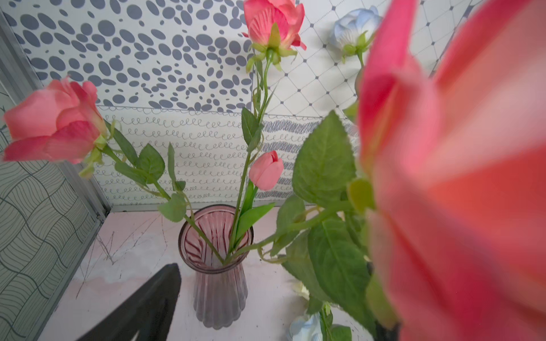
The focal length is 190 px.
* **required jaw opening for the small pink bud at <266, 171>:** 1.4 inches
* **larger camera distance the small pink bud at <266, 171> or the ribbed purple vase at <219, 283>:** the ribbed purple vase
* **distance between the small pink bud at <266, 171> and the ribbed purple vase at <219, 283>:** 6.8 inches
